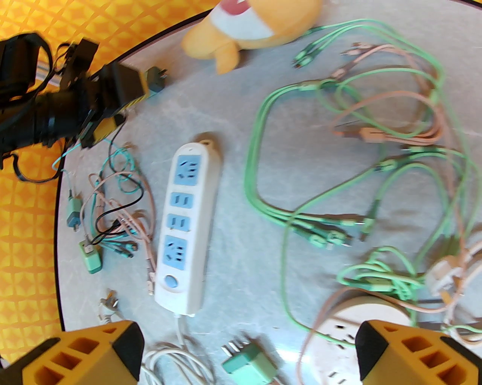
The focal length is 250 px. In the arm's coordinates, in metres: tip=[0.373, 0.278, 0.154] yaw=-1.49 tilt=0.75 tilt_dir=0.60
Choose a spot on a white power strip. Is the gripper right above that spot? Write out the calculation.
White power strip: at (194, 173)
Going straight down, the gripper lands at: (311, 279)
Error right in the image ≈ -0.115 m
Error up in the image ≈ 0.111 m
Image right, in the arm's axes = (cos(yaw), sin(yaw)) = (cos(-1.49), sin(-1.49)) = (0.081, -0.997)
Image up, in the arm's axes = (-sin(yaw), cos(yaw)) = (0.997, 0.081)
Move = error right * image right + error up * image up = -0.115 * (0.081, -0.997) + 0.111 * (0.997, 0.081) = (0.101, 0.124) m
Target = tip + move = (0.373, 0.278) + (0.101, 0.124) = (0.474, 0.402) m
Distance to move = sqrt(0.101^2 + 0.124^2) = 0.160 m
Lined up (within 0.02 m)? 0.160 >= 0.02, so no
